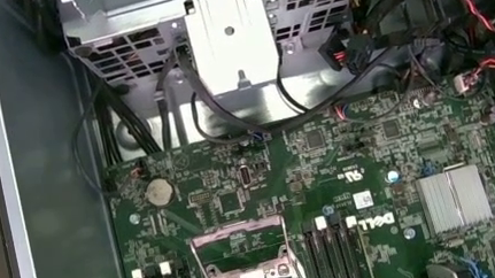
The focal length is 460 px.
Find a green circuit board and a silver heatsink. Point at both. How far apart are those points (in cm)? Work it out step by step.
Green circuit board: at (329, 193), depth ≈ 34.1 cm
Silver heatsink: at (454, 195), depth ≈ 33.2 cm
Difference in the image plane ≈ 9.1 cm
Depth difference = 34.1 − 33.2 = 0.9 cm
Straight-line distance = √(difference in the image plane² + depth difference²) = √(9.1² + 0.9²) = 9.1 cm
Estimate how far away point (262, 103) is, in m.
0.363
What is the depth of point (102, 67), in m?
0.319
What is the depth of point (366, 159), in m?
0.343
